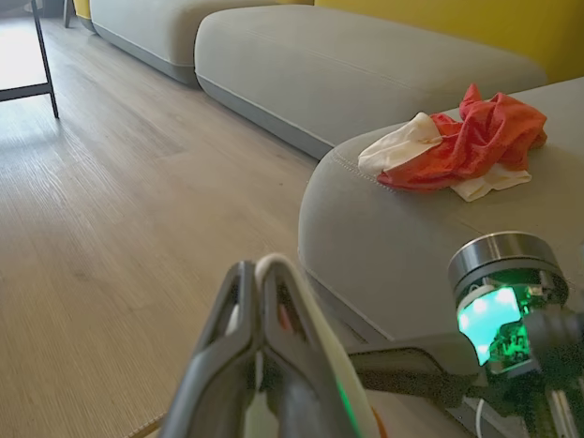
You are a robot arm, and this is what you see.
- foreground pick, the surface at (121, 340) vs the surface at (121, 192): The surface at (121, 340).
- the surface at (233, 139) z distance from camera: 1.55 m.
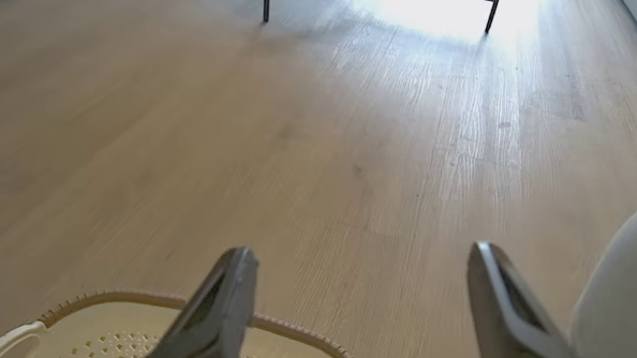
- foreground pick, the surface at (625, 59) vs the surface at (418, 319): The surface at (418, 319).
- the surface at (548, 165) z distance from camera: 1.04 m.
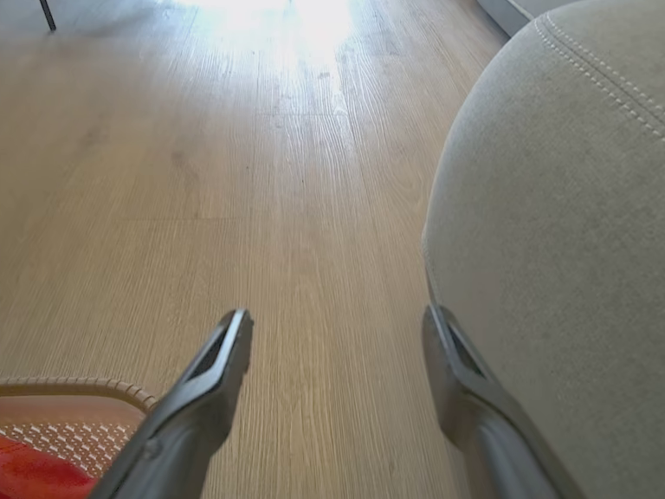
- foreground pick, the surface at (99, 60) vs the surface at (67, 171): The surface at (67, 171).
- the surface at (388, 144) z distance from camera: 0.76 m.
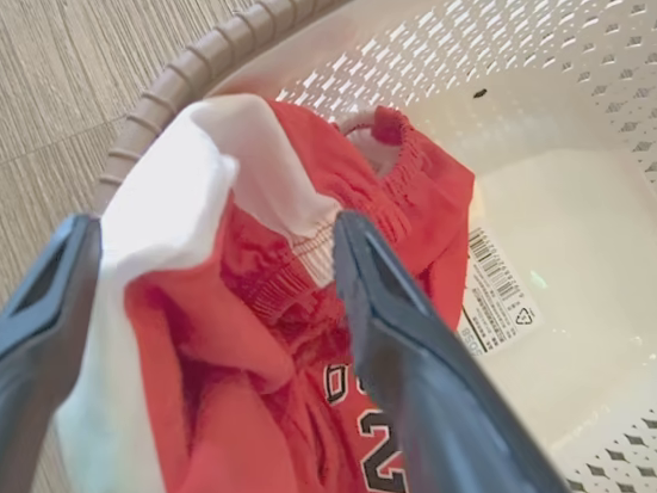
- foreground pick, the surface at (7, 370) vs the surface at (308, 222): The surface at (7, 370).
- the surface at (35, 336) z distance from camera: 0.07 m.
